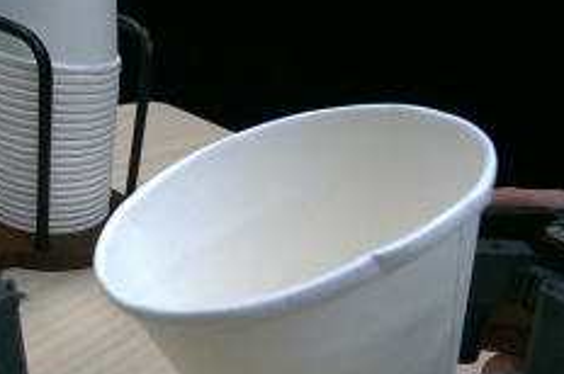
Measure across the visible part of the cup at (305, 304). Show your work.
Real span ≈ 7.7 cm
Endpoints: (96, 261), (458, 336)
Span in the image = sqrt((458 - 96)^2 + (336 - 261)^2) = 370 px
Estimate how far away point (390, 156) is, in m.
0.132
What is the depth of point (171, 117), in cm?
56.9
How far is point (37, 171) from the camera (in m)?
0.289
